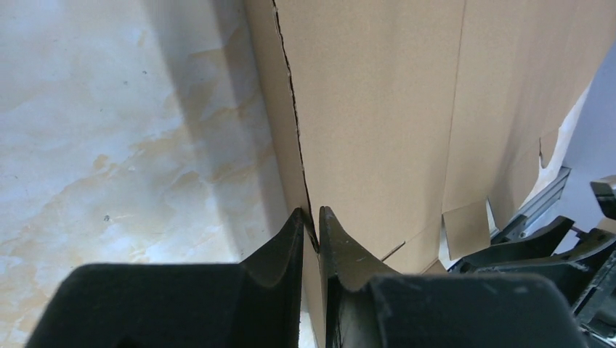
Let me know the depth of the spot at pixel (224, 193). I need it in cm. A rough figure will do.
17 centimetres or so.

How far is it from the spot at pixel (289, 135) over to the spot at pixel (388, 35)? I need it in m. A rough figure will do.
Approximately 0.09 metres.

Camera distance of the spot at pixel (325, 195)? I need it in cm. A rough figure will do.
21 centimetres, roughly.

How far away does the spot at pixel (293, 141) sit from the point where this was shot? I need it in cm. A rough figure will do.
The camera is 17 centimetres from the spot at pixel (293, 141).

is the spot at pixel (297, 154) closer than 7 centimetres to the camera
No

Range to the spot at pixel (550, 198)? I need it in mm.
Its depth is about 636 millimetres.

